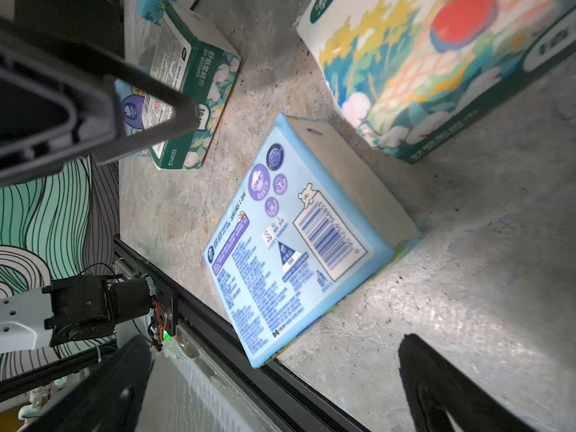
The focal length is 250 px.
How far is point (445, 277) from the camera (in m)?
0.141
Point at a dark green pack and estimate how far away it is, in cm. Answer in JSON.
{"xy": [199, 85], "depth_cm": 24.4}
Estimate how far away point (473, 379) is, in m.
0.133
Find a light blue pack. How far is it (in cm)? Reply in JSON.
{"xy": [291, 236], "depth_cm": 14.1}
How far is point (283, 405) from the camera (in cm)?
23.2
